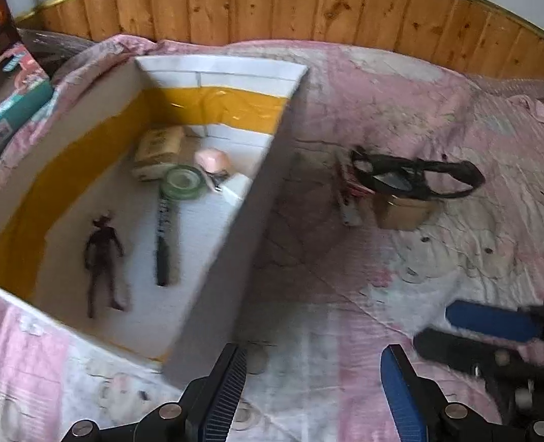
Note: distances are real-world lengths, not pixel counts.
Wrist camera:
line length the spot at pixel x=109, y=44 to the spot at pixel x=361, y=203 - 722 mm.
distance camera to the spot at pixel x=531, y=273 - 282 mm.
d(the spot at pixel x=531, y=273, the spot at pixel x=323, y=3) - 629 mm.
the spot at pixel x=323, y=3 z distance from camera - 544 mm.
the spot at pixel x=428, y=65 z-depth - 588 mm.
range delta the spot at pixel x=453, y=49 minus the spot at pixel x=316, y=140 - 147 mm.
